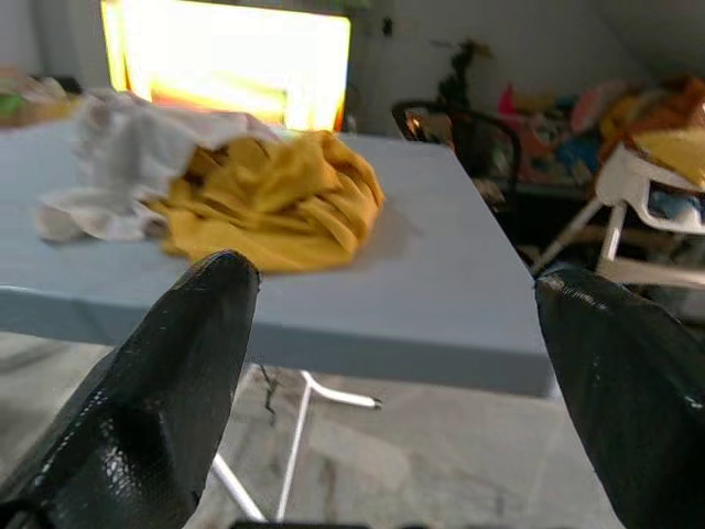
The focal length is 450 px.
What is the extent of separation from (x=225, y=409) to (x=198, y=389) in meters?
0.017

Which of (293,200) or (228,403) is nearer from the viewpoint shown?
(228,403)

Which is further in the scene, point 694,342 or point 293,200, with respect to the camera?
point 293,200

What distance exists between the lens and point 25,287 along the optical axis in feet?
1.060

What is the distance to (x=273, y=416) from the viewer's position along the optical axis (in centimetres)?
116.5

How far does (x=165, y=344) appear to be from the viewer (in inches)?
2.56

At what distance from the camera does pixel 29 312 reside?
0.328m

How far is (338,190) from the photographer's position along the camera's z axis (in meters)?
0.434

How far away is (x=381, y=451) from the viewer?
109.9 cm

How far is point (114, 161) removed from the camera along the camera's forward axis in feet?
1.441

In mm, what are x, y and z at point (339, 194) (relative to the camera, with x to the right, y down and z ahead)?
(-10, -62, 432)

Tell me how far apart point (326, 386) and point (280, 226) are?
94.7 centimetres

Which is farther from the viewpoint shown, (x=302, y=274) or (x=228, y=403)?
(x=302, y=274)

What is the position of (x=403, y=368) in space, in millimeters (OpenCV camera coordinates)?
(42, 85, 349)

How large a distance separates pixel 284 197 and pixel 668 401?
38.3 cm

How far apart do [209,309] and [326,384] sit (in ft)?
4.117

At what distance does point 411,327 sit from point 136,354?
0.961 feet

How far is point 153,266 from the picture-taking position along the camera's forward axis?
367mm

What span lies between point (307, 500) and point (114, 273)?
2.604 feet

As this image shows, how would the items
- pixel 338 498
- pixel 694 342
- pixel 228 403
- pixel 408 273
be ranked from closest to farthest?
pixel 694 342, pixel 228 403, pixel 408 273, pixel 338 498

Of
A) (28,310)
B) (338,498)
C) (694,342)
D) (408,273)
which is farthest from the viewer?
(338,498)

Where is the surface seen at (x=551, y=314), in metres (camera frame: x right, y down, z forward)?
(0.043, 0.012, 0.095)

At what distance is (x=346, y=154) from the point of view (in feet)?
1.520
